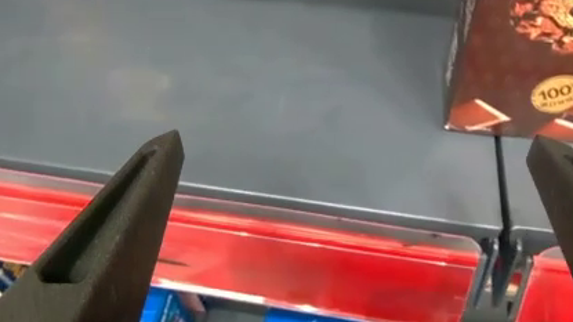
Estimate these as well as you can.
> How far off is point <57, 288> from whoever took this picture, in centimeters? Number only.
8
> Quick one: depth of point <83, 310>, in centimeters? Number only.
7
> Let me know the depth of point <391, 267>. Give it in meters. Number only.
0.17
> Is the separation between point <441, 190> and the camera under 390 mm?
yes
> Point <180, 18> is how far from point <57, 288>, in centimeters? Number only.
21
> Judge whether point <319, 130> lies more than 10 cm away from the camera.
yes
